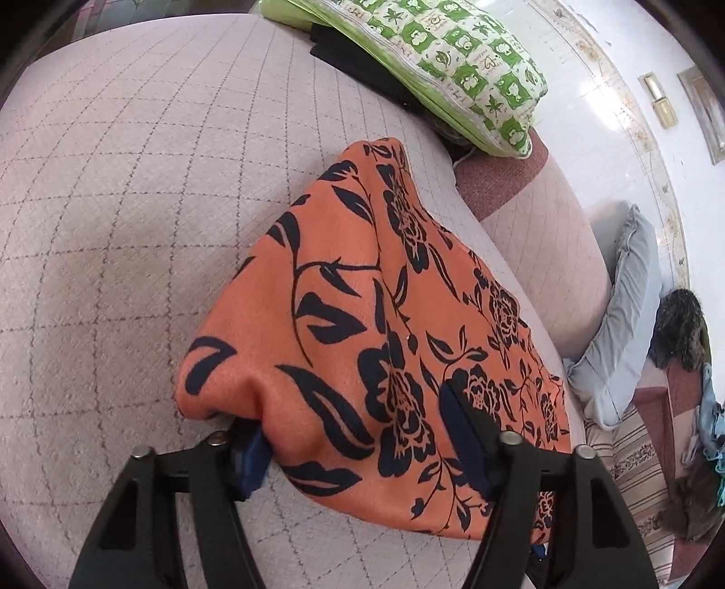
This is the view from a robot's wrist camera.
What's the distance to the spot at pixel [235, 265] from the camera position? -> Its depth is about 4.9 in.
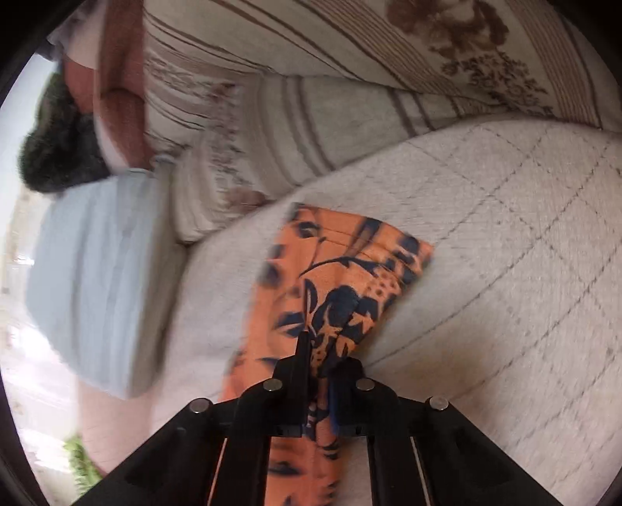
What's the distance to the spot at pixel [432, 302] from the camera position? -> Its depth is about 5.0 in.
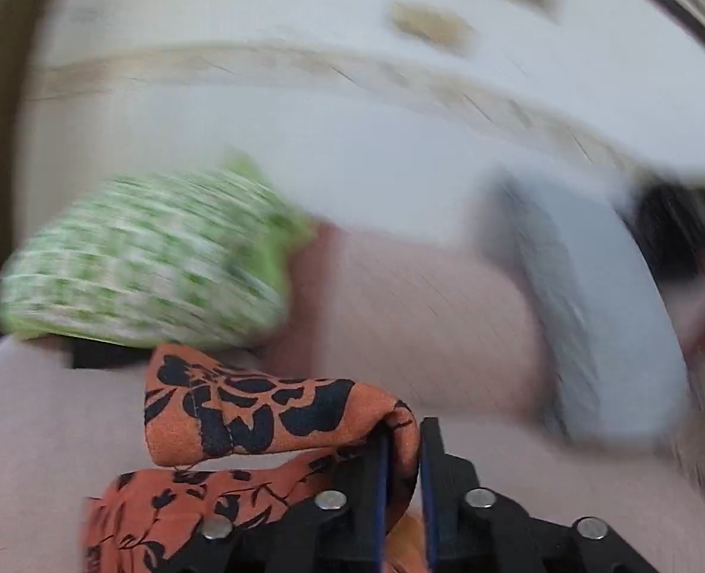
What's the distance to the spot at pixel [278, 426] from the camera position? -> Its depth is about 4.2 in.
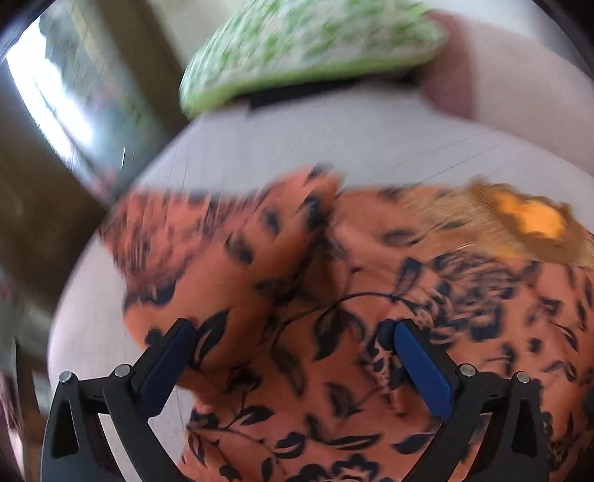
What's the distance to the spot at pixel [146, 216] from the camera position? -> Its depth is about 11.7 in.
